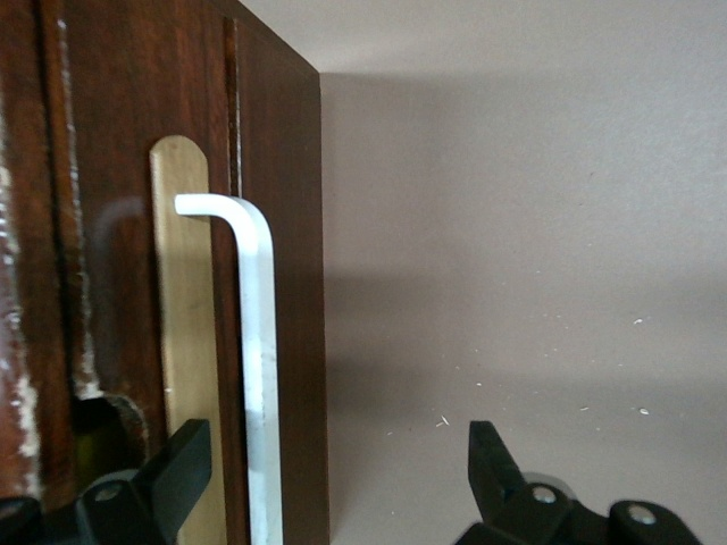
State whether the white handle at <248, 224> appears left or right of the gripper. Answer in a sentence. To grasp the white handle at <248, 224>, the jaws have to slide left.
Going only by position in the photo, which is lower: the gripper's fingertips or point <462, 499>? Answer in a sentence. In the photo, point <462, 499> appears lower than the gripper's fingertips.
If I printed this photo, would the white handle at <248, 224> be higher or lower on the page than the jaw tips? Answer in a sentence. In the photo, the white handle at <248, 224> appears higher than the jaw tips.
